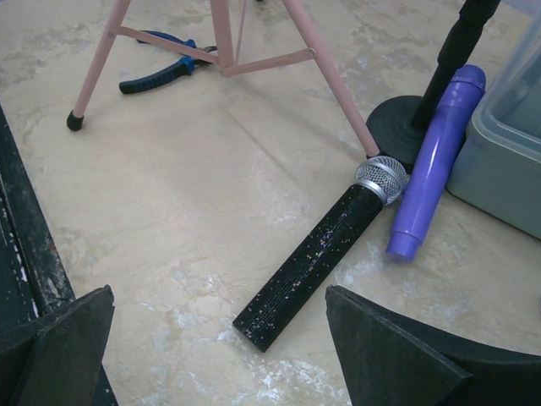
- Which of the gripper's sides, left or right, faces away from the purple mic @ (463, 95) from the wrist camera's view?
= left
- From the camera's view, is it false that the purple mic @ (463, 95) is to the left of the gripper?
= yes
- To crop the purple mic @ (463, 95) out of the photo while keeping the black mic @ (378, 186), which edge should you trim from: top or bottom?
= top
